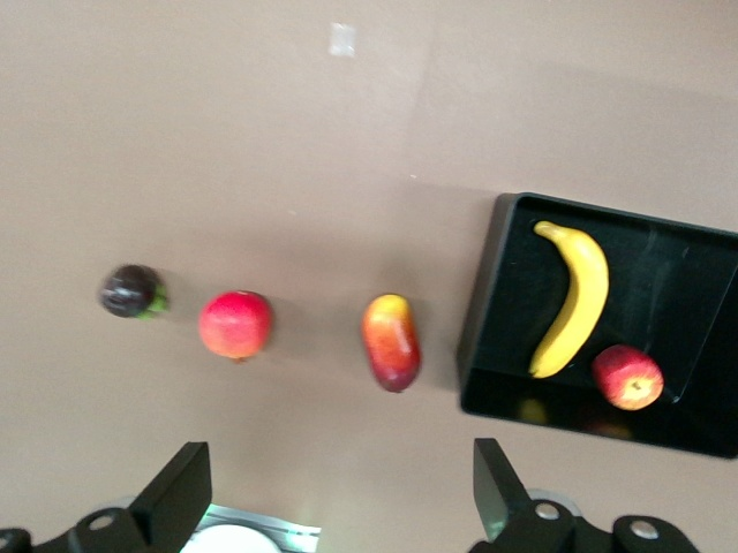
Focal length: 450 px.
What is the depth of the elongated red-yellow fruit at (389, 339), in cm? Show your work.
Actual span ≈ 11.6 cm
Edge pixels: (380, 296), (401, 391)
Span in the image = √((401 − 380)² + (391 − 296)²) = 97 px
Distance from the camera = focal length × actual span ÷ span in the image = 450 × 11.6 ÷ 97 = 53.8 cm
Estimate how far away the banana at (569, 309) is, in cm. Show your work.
Actual span ≈ 15.7 cm
Edge pixels: (568, 362), (572, 228)
Span in the image = √((572 − 568)² + (362 − 228)²) = 134 px
Distance from the camera = focal length × actual span ÷ span in the image = 450 × 15.7 ÷ 134 = 52.7 cm
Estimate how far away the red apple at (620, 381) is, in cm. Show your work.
Actual span ≈ 6.9 cm
Edge pixels: (603, 395), (652, 358)
Span in the image = √((652 − 603)² + (395 − 358)²) = 61 px
Distance from the camera = focal length × actual span ÷ span in the image = 450 × 6.9 ÷ 61 = 50.9 cm
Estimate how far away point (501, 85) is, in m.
0.476
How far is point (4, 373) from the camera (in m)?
0.597
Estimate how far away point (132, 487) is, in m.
0.647
